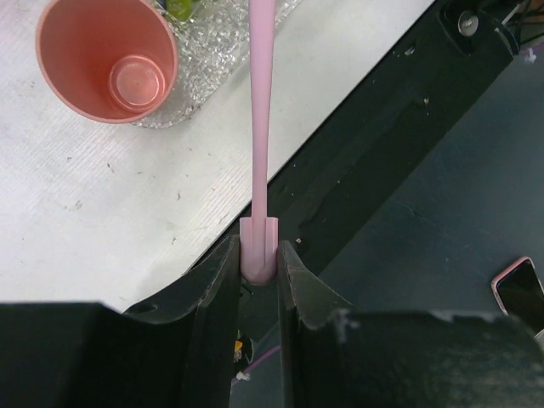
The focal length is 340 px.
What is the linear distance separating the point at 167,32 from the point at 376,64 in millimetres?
274

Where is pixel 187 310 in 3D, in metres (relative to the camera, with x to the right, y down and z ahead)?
(-0.018, 0.022, 0.071)

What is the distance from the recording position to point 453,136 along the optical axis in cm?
45.1

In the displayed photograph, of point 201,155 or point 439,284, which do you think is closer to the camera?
point 201,155

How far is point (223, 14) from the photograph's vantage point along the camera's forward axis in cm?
34.8

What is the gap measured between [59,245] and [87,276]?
0.05m

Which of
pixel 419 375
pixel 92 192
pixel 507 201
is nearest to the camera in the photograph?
pixel 419 375

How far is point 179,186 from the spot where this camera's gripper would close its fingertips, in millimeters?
251

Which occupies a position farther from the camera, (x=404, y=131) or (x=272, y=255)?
(x=404, y=131)

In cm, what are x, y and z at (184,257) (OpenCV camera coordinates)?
(-10.1, 5.8, 39.6)

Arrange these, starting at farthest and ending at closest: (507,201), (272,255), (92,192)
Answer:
1. (507,201)
2. (92,192)
3. (272,255)

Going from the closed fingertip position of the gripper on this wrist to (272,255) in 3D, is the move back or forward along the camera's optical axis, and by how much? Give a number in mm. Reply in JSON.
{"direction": "back", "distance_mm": 19}

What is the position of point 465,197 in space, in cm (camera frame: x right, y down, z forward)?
(28.1, -1.5, 47.8)

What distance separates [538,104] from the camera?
1.563ft

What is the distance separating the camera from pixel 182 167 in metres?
0.37

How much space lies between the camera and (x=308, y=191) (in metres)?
0.42

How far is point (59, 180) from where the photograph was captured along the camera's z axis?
345 millimetres

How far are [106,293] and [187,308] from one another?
1.186ft

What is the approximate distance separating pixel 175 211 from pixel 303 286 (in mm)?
315

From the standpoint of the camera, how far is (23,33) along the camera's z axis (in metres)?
0.31

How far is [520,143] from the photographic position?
0.48 metres

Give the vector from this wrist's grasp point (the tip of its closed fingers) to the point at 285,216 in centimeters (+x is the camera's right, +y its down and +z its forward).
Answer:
(2.3, -0.7, 26.6)

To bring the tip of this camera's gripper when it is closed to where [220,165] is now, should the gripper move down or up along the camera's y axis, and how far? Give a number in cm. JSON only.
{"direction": "up", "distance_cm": 6.6}

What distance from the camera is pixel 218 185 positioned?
15.29 inches

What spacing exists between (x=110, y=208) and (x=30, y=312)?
364 millimetres

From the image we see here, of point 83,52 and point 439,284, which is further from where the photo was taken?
point 439,284

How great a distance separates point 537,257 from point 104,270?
2.115 feet
